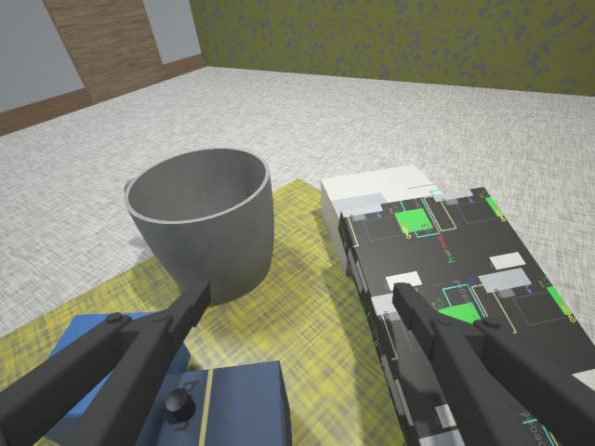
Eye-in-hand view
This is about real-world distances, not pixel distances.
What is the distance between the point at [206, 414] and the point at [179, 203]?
Roughly 0.163 m.
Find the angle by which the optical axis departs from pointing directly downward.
Roughly 50°.
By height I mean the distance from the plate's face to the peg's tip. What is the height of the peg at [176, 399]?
Roughly 0.011 m.
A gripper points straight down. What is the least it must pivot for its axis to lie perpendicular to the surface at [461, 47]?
Roughly 90°.
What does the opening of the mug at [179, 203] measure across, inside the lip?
Roughly 0.085 m.
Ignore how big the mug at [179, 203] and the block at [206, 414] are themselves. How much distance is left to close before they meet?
Roughly 0.066 m.
